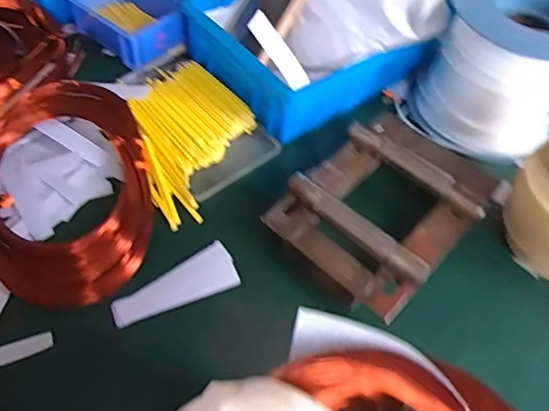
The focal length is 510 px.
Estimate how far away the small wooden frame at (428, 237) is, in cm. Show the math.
Opposite edges: (437, 144), (318, 277)
Actual size ≈ 16.5 cm
Size in pixels = √((437 − 318)² + (277 − 144)²) = 178 px
Distance = focal length × actual size / size in pixels = 510 × 16.5 / 178 = 47.3 cm
